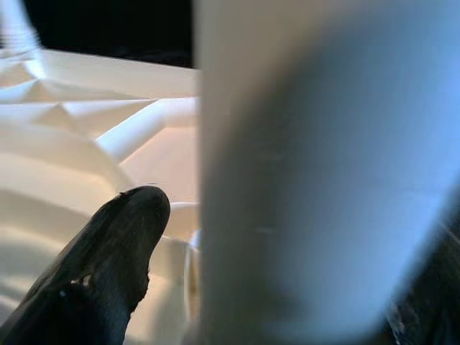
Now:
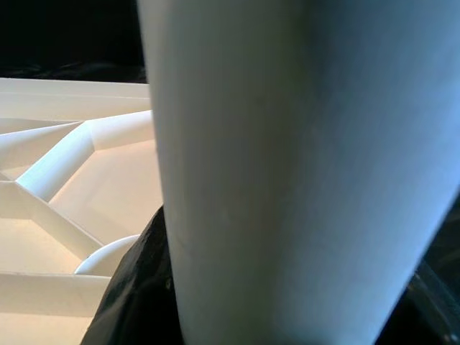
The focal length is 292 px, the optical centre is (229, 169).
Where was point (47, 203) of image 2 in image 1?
[117, 164]
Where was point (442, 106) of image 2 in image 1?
out of view
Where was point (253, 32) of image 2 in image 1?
out of view
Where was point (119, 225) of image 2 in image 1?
[175, 194]
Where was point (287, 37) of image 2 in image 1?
out of view
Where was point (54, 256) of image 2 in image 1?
hidden
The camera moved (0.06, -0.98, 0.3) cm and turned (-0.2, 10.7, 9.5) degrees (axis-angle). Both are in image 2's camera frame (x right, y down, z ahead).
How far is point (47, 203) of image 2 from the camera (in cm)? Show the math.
Match in image 1: (117, 164)
Lens distortion: small
With the camera's turn undone = (117, 164) rotated by (0.2, -10.7, -9.5) degrees = (50, 188)
Disparity in y = 188 - 203 = -15 px
Pixels from centre = 188 - 169 = 19 px
Depth = (focal length · move down - pixels from centre · move ahead) / disparity = (292 · (-0.98) - 19 · 0.3) / (-15) = (-286.16 - 5.7) / (-15) = -291.86 / (-15) = 19.5 cm
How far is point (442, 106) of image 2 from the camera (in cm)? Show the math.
Match in image 1: out of view, so can't triangulate
Depth ≈ 4.5 cm
